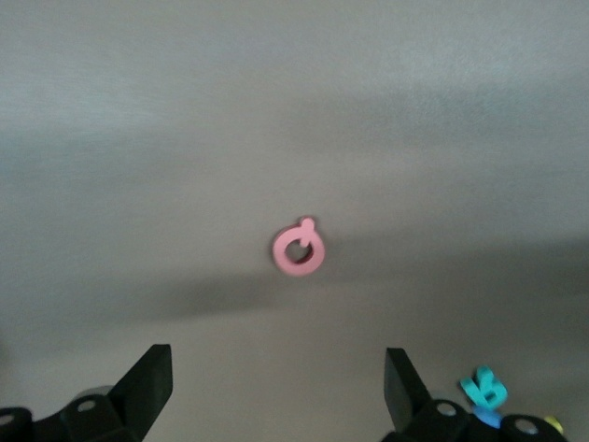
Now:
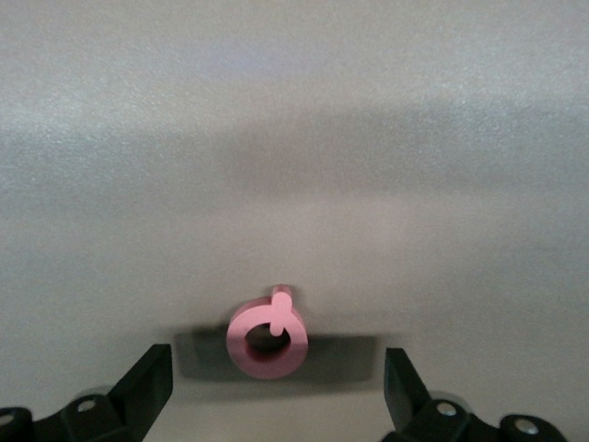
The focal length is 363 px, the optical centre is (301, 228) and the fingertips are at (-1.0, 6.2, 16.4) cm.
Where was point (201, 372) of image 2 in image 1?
[245, 282]
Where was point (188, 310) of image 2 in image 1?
[236, 237]
